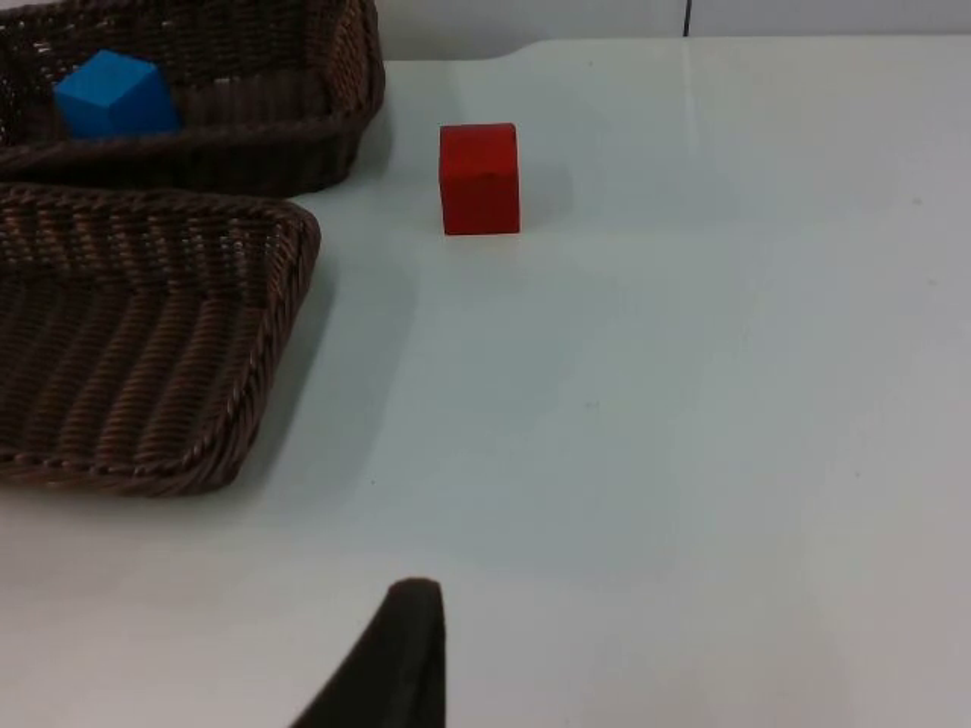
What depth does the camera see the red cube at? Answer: 55.7 cm.
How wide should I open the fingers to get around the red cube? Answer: 4.8 cm.
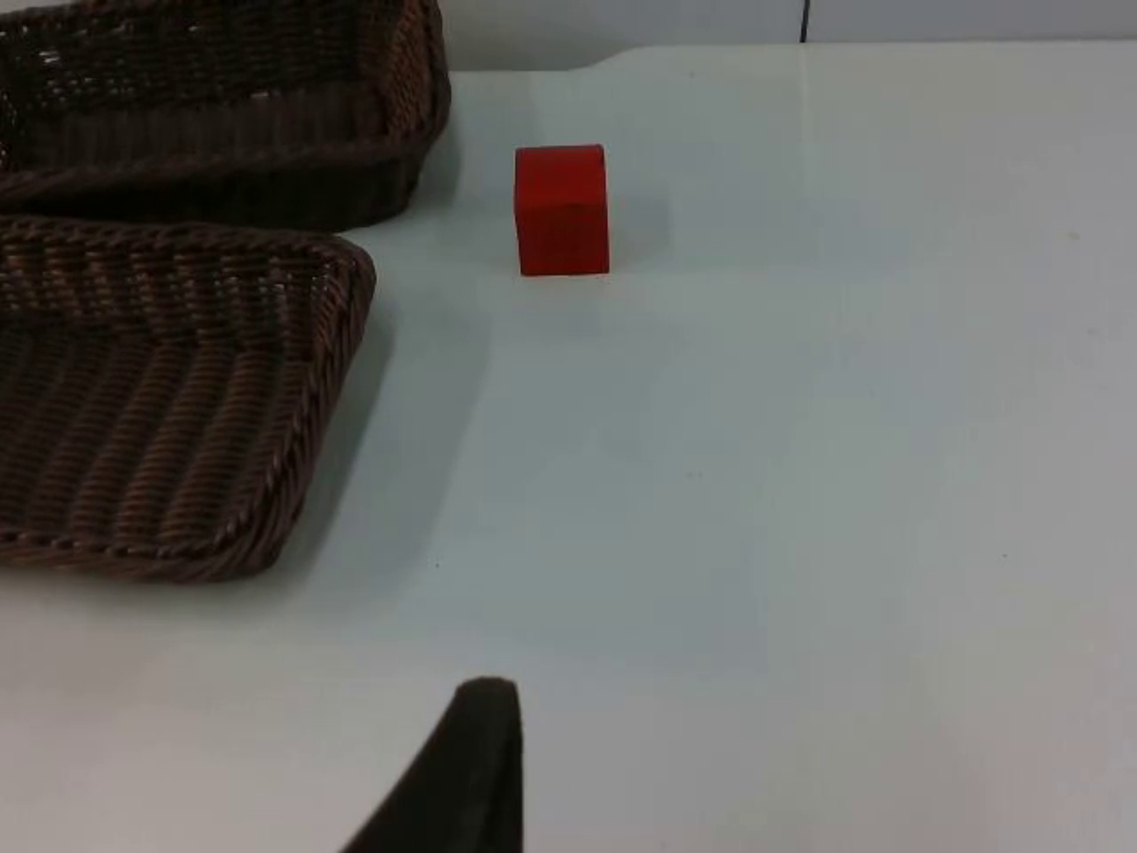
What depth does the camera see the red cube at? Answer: 55.7 cm.
